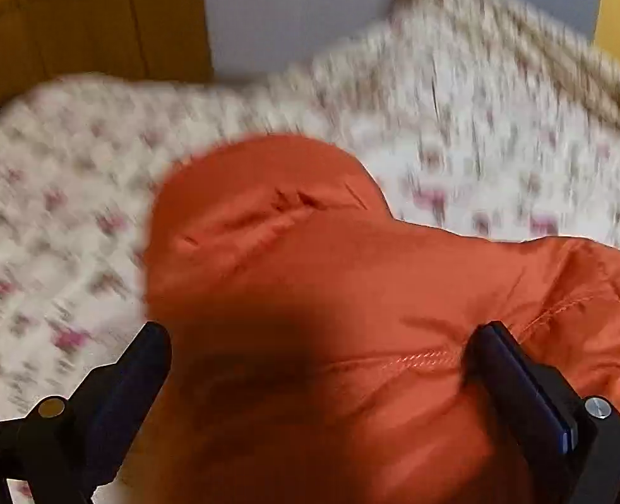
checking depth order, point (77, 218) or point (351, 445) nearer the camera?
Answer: point (351, 445)
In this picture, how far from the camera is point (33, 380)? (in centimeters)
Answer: 22.1 cm
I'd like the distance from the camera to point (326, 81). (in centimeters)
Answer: 63.9 cm
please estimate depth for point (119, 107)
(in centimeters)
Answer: 45.0 cm
